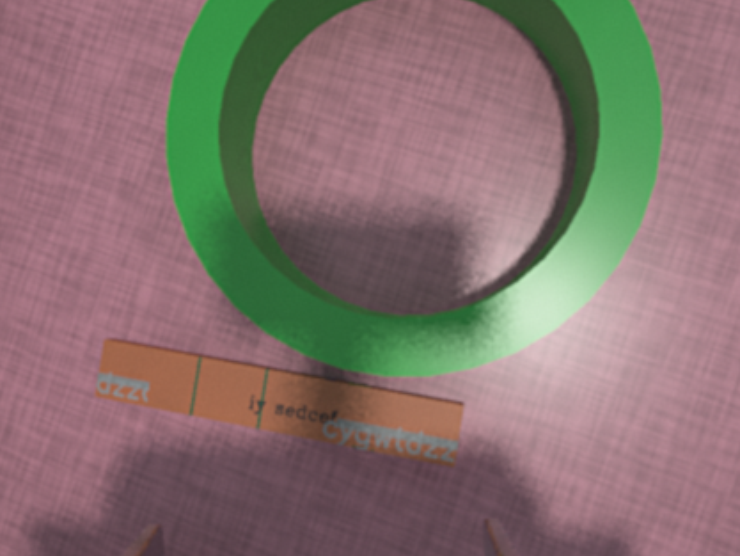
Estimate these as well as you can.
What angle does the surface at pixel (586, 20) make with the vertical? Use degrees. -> 90 degrees
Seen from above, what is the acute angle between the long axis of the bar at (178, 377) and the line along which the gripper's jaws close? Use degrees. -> 11 degrees
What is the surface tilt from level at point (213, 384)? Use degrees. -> 0 degrees
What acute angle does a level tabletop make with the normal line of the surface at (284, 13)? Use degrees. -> 0 degrees
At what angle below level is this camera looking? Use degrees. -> 83 degrees
